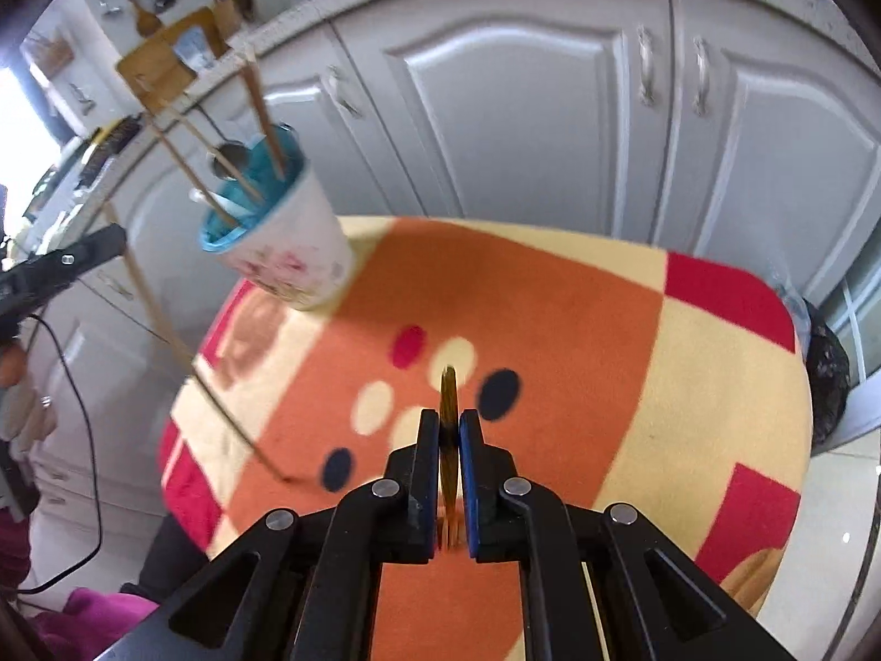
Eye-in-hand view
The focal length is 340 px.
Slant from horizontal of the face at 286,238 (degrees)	83
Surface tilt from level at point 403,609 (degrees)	0
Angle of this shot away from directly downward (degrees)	34
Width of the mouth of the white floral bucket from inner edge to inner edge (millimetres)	112
